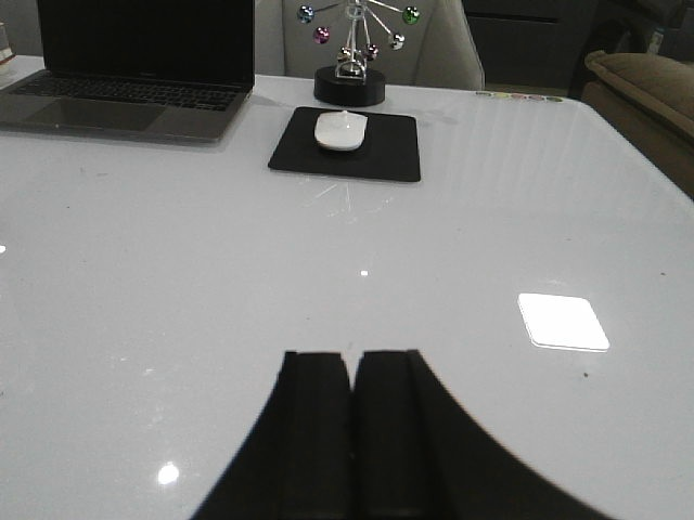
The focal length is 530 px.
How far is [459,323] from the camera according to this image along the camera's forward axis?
373mm

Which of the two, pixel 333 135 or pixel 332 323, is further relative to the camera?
pixel 333 135

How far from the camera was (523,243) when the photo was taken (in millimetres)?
470

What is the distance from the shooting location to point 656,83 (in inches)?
50.31

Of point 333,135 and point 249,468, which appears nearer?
point 249,468

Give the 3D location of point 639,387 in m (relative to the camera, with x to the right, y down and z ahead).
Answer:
(0.183, 0.087, 0.335)

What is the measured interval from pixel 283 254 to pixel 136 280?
11.2 cm

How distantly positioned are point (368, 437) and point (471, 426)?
0.055 ft

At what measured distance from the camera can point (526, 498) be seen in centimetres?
6.9

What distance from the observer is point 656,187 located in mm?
586

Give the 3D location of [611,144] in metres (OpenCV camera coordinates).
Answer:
(0.343, -0.132, 0.690)

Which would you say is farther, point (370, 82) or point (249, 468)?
point (370, 82)

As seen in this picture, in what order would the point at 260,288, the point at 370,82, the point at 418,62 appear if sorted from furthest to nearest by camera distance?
the point at 418,62, the point at 370,82, the point at 260,288

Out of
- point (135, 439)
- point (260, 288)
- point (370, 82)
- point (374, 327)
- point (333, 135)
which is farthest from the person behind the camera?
point (370, 82)

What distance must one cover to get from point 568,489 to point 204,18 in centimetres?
70.3

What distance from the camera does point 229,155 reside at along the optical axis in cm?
58.5

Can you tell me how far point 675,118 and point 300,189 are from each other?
101.0 cm

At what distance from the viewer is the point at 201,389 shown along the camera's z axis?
0.309m

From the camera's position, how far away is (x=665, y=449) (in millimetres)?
296

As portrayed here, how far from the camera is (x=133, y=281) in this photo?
389mm

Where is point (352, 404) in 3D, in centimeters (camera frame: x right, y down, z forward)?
(0.2, 2.9, 9.8)

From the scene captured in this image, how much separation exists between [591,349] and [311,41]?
2.576 ft

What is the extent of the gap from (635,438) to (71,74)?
2.582 feet
